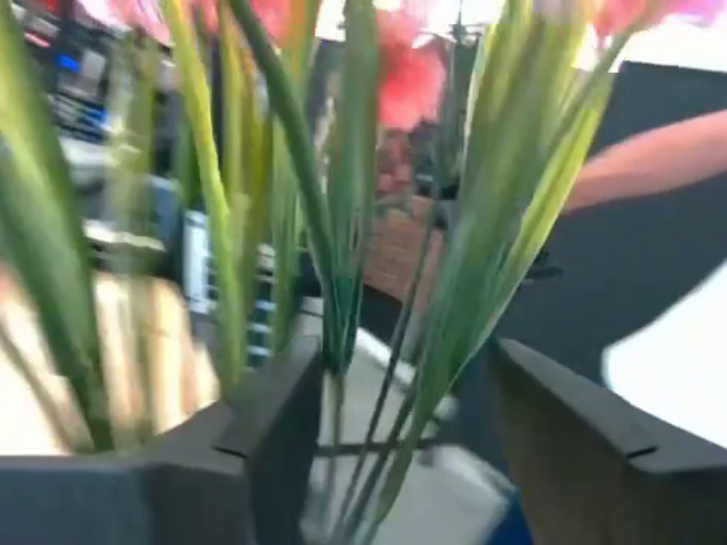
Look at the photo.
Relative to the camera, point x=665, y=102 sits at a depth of 166 cm.
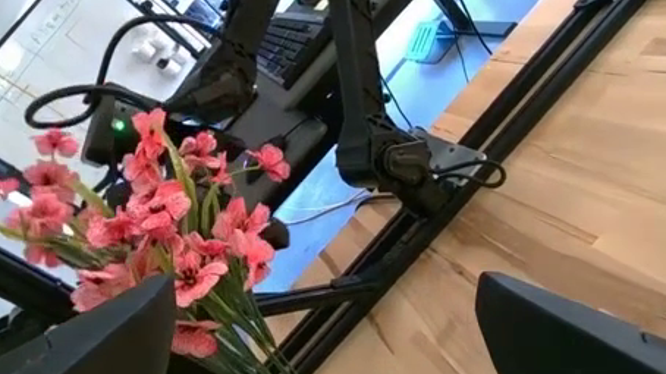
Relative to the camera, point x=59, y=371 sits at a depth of 6 cm.
